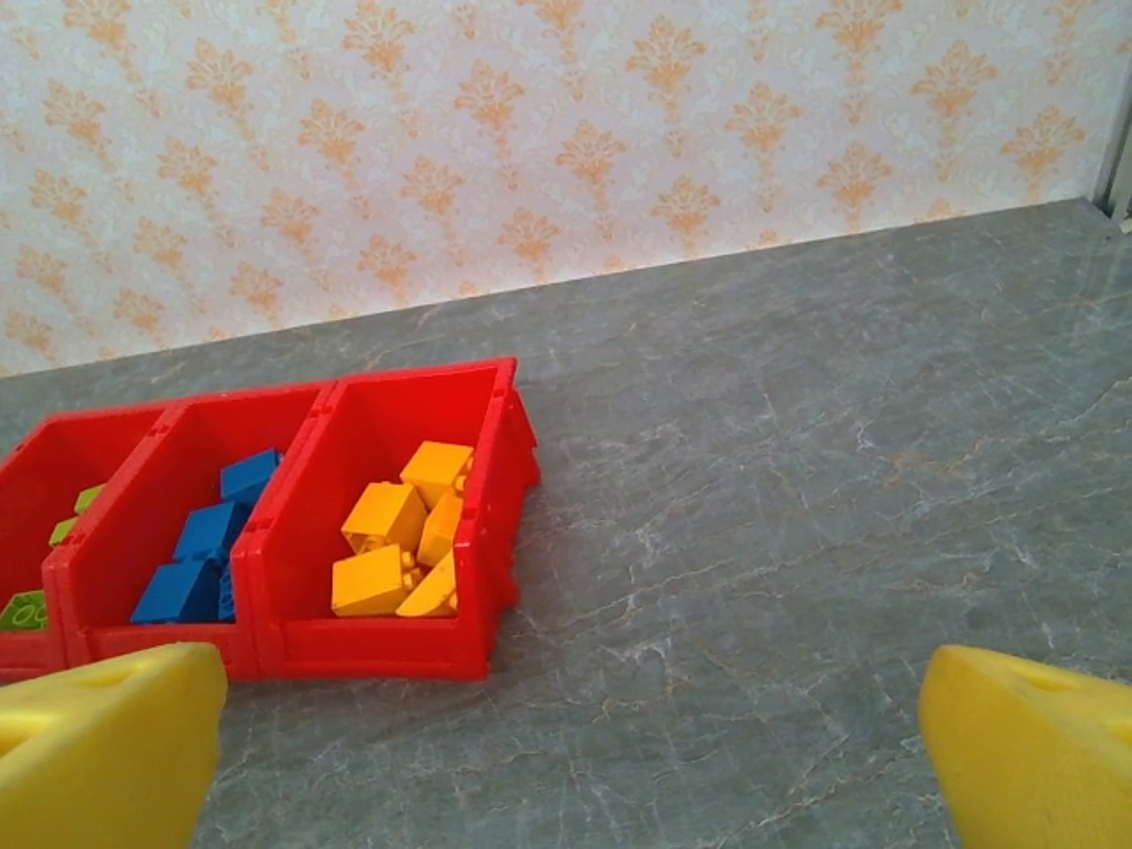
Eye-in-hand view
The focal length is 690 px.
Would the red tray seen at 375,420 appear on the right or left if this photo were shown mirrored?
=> right
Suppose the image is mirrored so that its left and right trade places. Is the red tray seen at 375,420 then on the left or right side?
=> right
